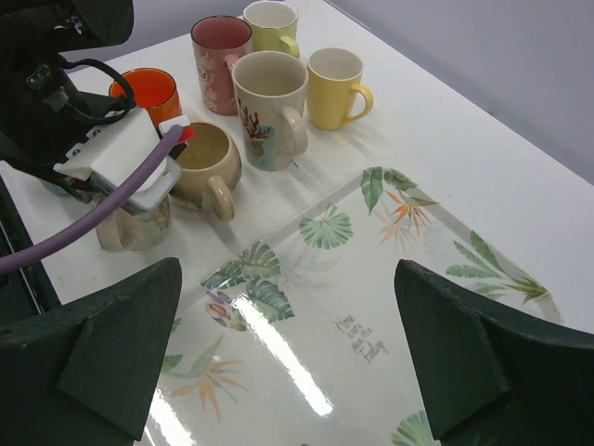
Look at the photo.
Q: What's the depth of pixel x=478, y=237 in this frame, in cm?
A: Looks like 48 centimeters.
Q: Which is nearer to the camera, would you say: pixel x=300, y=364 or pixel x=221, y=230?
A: I'd say pixel x=300, y=364.
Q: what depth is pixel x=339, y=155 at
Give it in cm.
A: Roughly 56 centimeters.
